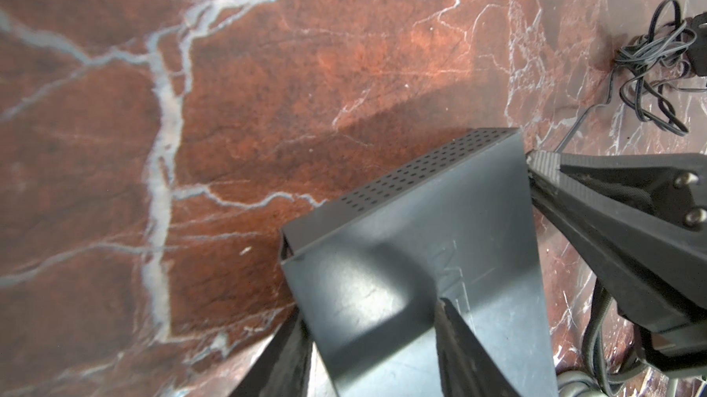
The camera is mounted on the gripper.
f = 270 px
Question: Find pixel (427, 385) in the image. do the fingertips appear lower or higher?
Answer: higher

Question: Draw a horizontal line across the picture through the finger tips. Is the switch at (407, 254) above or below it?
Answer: above

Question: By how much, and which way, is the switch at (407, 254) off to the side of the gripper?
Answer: right: 0.012 metres

